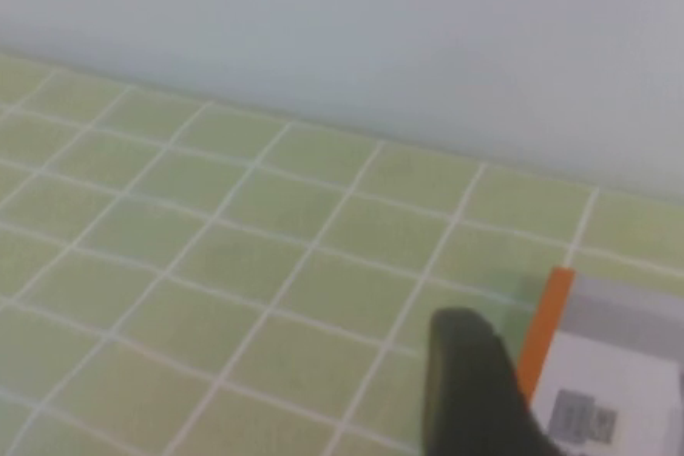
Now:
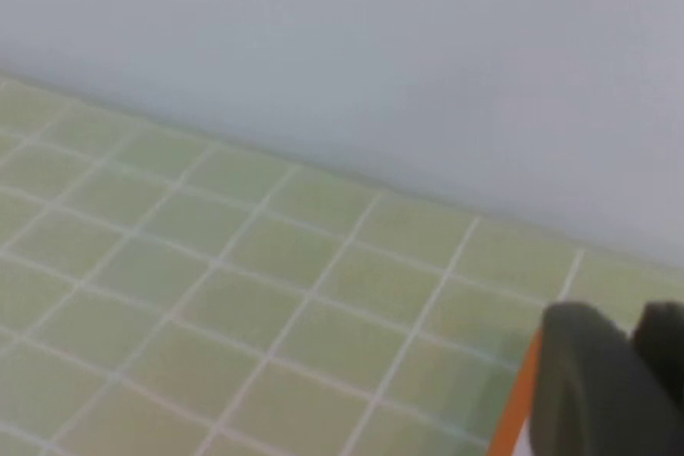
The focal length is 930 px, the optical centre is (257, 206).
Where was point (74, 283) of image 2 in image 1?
[64, 246]
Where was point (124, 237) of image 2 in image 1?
[115, 198]
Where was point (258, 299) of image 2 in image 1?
[258, 252]
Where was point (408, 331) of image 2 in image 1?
[417, 277]
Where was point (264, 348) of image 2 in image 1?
[266, 300]
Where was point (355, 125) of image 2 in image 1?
[352, 75]
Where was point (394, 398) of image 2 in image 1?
[405, 343]
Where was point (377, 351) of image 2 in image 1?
[385, 298]
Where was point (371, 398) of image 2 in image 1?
[381, 344]
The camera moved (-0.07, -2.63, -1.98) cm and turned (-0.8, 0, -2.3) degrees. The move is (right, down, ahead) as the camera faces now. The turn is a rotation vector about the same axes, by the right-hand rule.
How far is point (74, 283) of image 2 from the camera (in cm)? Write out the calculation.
Match in image 1: (64, 246)
Lens distortion: small
Without the rotation = (64, 246) rotated by (0.8, 0, 2.3) degrees = (63, 225)
Parallax in y = 225 − 283 = -58 px
Pixels from centre = 225 − 206 = 19 px
Depth = (focal length × move down − pixels from centre × move ahead) / parallax = (930 × (-2.63) − 19 × (-1.98)) / (-58) = (-2445.9 − (-37.62)) / (-58) = -2408.28 / (-58) = 41.5 cm
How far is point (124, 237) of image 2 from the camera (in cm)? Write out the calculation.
Match in image 1: (115, 198)
Lens distortion: small
Without the rotation = (115, 198) rotated by (0.8, 0, 2.3) degrees = (116, 179)
Parallax in y = 179 − 237 = -58 px
Pixels from centre = 179 − 206 = -27 px
Depth = (focal length × move down − pixels from centre × move ahead) / parallax = (930 × (-2.63) − (-27) × (-1.98)) / (-58) = (-2445.9 − 53.46) / (-58) = -2499.36 / (-58) = 43.1 cm
